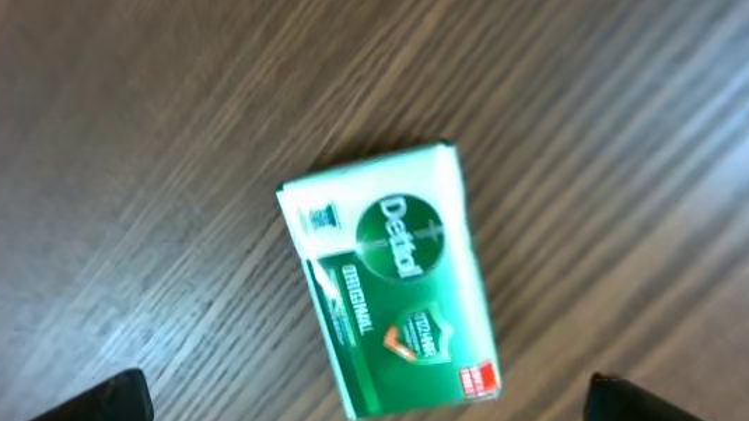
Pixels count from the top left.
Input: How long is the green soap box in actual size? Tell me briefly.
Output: Around 0.085 meters long.
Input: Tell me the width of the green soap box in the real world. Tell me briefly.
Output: roughly 0.055 meters
